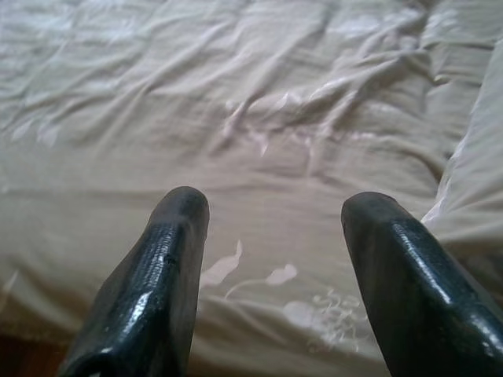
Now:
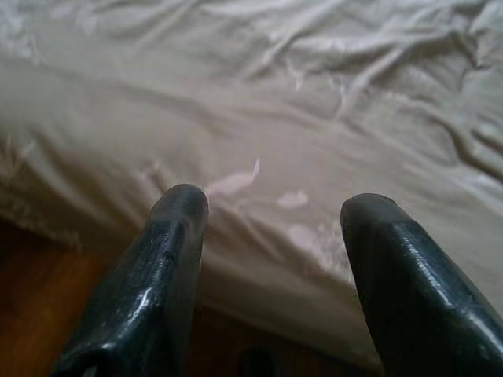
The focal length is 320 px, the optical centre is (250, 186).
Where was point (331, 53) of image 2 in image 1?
[289, 108]
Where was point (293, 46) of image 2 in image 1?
[250, 109]
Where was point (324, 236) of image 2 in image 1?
[322, 307]
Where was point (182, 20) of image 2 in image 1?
[138, 110]
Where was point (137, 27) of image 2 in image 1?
[96, 127]
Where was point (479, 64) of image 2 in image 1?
[436, 79]
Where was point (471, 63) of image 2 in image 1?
[428, 80]
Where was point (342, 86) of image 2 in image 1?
[307, 138]
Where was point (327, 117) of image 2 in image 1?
[298, 176]
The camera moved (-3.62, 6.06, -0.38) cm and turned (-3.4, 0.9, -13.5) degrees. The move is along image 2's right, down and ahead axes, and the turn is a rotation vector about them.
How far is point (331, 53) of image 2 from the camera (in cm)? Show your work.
Match in image 1: (289, 108)
Lens distortion: small
With the camera's turn undone = (289, 108) rotated by (3.4, -0.9, 13.5) degrees = (304, 99)
Shift in y = 99 - 53 = 46 px
Pixels from centre = 99 - 186 = -87 px
Depth = (focal length * move down - pixels from centre * move ahead) / shift = (320 * 6.06 - (-87) * (-0.38)) / 46 = (1939.2 - 33.06) / 46 = 1906.14 / 46 = 41.4 cm
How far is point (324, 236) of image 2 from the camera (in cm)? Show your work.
Match in image 1: (322, 307)
Lens distortion: small
With the camera's turn undone = (322, 307) rotated by (3.4, -0.9, 13.5) degrees = (288, 298)
Shift in y = 298 - 236 = 62 px
Pixels from centre = 298 - 186 = 112 px
Depth = (focal length * move down - pixels from centre * move ahead) / shift = (320 * 6.06 - 112 * (-0.38)) / 62 = (1939.2 - (-42.56)) / 62 = 1981.76 / 62 = 32.0 cm
